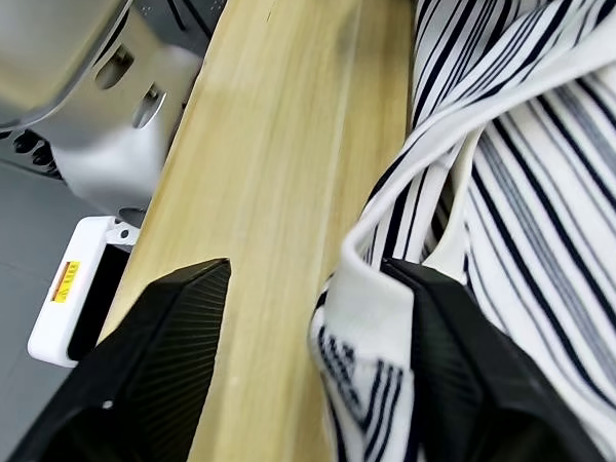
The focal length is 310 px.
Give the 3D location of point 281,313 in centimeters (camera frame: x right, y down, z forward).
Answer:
(-1.1, 3.5, 13.0)

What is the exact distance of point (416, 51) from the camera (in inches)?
6.77

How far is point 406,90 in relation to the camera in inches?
6.44

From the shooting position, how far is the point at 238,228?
15.5 centimetres

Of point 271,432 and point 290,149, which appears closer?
point 271,432

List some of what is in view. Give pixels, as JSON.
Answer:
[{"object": "white collar band", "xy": [379, 290]}]

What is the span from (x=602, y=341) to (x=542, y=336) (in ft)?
0.050

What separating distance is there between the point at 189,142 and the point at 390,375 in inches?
6.89

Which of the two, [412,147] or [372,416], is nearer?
[372,416]

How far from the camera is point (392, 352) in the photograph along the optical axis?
0.227ft

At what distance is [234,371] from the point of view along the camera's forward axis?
0.408 feet

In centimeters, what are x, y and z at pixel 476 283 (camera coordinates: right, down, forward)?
(5.9, 1.8, 10.7)

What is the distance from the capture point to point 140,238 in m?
0.169

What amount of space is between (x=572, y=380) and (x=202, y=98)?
228mm

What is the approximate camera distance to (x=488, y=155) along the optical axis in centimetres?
12.3

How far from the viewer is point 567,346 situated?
0.312ft
